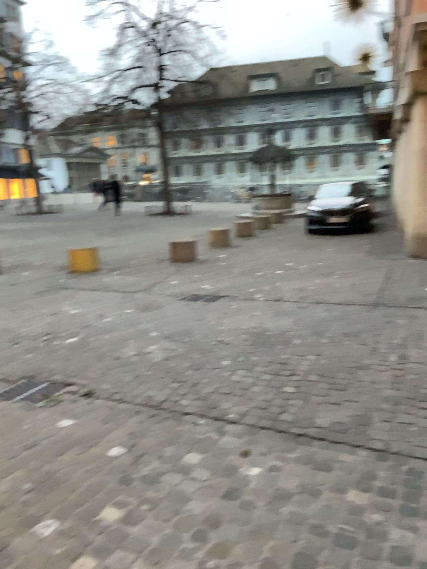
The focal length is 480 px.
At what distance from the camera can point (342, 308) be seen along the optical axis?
4953 millimetres

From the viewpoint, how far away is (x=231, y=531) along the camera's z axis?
1.91 m

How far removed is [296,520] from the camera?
6.45 ft

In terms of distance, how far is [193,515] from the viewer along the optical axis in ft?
6.63

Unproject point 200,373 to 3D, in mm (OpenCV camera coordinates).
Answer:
(-94, 722, 3605)

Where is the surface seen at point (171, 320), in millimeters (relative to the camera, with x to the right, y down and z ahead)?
(-432, 437, 4969)

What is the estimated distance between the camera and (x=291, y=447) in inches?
100

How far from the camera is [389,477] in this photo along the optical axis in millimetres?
2232

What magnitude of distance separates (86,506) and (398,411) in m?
1.82

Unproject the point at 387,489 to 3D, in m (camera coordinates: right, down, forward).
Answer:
(0.79, 0.95, 2.15)

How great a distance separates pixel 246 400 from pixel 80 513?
4.39ft

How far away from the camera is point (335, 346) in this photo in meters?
3.95

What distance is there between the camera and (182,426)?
2.82 m

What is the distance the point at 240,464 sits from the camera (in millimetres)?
2398

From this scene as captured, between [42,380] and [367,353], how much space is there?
8.35 ft

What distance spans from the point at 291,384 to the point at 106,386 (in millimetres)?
1334

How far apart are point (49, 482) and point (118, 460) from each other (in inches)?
13.8
